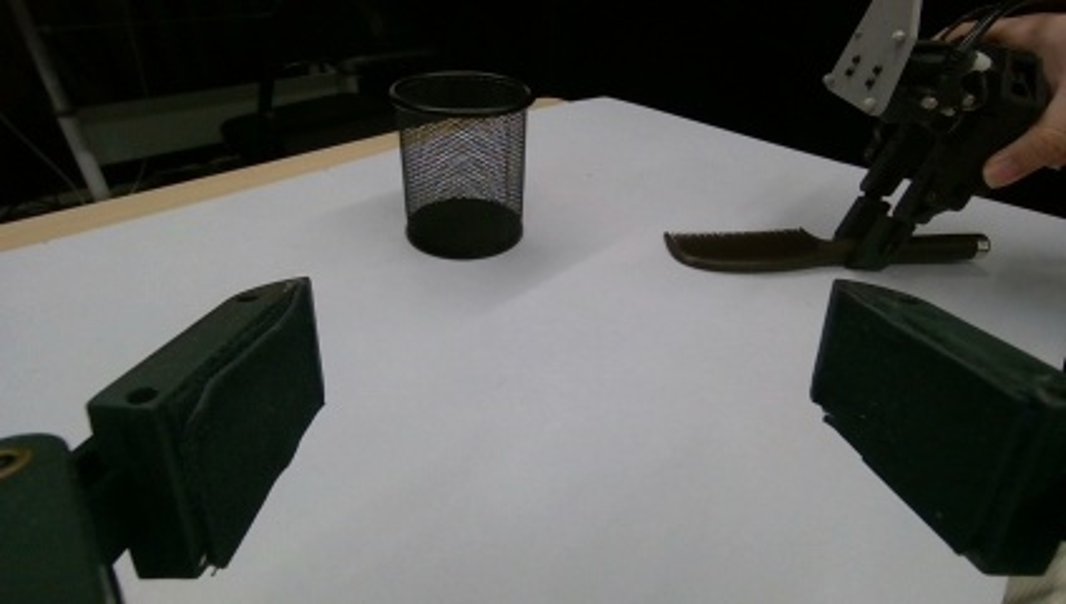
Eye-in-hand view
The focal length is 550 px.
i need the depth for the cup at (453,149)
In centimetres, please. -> roughly 31.9 cm
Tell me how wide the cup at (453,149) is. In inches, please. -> roughly 3.0 in
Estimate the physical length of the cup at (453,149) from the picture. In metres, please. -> roughly 0.125 m
